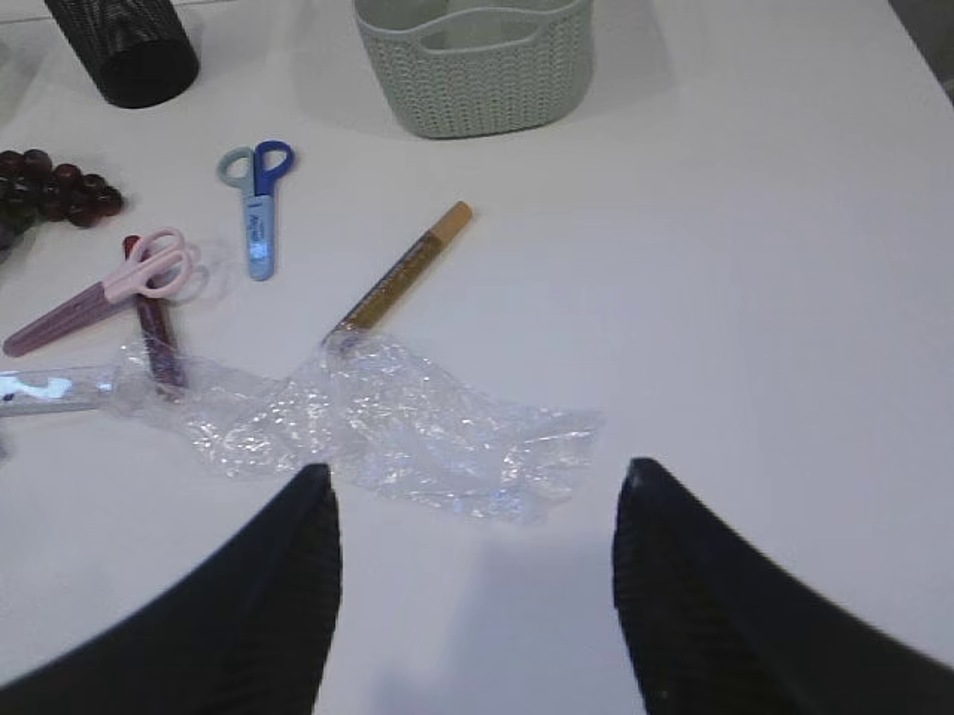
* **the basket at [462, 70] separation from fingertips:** 15.1 inches
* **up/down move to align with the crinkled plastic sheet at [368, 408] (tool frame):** down by 5.0 inches
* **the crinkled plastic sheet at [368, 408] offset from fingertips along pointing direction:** 9.5 inches
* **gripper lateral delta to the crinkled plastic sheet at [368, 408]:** left by 2.0 inches
